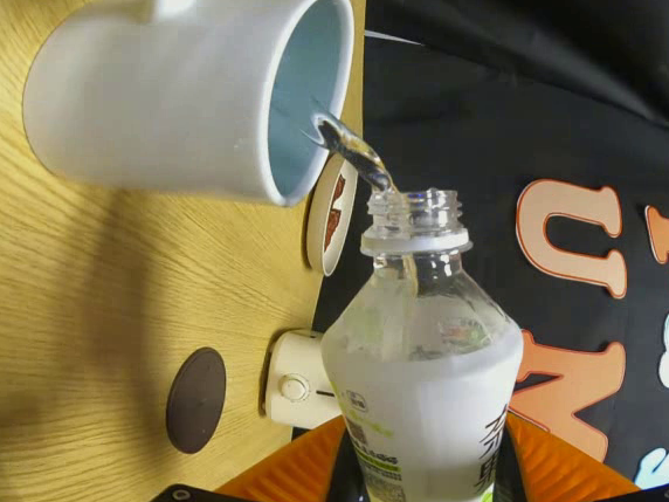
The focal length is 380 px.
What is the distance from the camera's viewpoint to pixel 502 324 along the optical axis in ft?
0.29

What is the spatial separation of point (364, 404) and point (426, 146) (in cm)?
80.8

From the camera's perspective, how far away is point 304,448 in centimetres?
11.2

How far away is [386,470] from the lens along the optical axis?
9.7 centimetres

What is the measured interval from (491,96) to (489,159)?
0.23 m

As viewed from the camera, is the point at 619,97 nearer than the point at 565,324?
No

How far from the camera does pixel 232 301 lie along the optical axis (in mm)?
314

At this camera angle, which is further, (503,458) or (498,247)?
(498,247)

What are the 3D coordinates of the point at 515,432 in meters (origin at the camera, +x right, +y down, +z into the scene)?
(0.057, 0.071, 0.105)

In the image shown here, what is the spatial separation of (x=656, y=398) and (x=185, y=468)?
3.046 ft

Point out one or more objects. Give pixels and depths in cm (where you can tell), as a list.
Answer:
- cup (187,95)
- bottle (421,382): 8.0 cm
- wooden table (22,288)

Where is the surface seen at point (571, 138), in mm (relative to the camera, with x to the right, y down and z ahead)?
(580, -337, 797)

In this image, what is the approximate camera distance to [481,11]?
684 mm

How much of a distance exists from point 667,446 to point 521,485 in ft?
3.21

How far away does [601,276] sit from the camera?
67.2 cm

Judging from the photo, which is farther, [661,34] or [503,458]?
[661,34]

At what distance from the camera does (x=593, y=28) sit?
599 mm

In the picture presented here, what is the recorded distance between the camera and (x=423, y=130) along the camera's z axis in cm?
82.8
